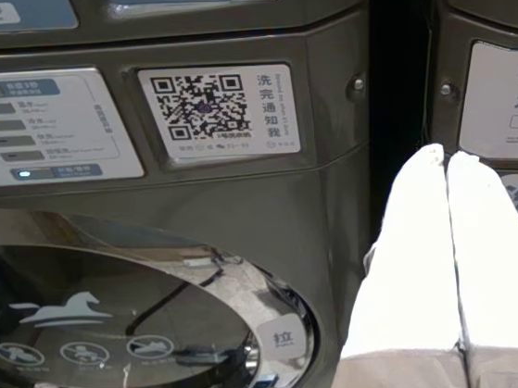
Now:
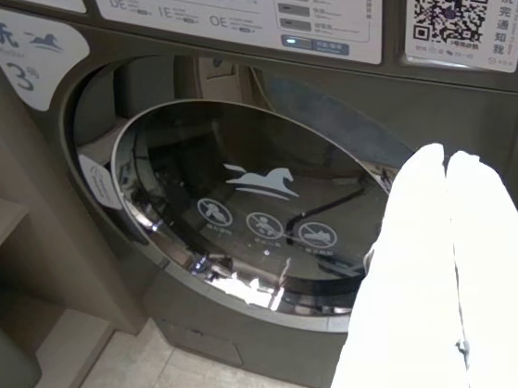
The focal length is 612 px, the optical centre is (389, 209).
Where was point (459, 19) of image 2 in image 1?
[217, 112]
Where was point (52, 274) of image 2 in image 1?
out of view
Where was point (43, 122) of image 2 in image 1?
out of view
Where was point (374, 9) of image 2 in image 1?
[112, 122]
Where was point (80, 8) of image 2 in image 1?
out of view
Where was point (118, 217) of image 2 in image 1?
out of view
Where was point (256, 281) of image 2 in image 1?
out of view
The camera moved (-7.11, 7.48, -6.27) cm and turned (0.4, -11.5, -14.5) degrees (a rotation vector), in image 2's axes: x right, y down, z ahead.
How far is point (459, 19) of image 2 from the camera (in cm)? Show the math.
Match in image 1: (217, 112)
Lens distortion: small
Corrected for the turn = (217, 112) rotated by (-0.4, 11.5, 14.5) degrees = (371, 96)
Shift in x = 371 - 459 = -88 px
Pixels from centre = 371 - 389 = -18 px
Depth = (focal length * move right - pixels from centre * move ahead) / shift = (612 * (-7.11) - (-18) * (-6.27)) / (-88) = (-4351.32 - 112.86) / (-88) = -4464.18 / (-88) = 50.7 cm
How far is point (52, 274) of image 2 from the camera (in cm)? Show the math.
Match in image 1: out of view, so can't triangulate
Estimated depth ~ 117.6 cm
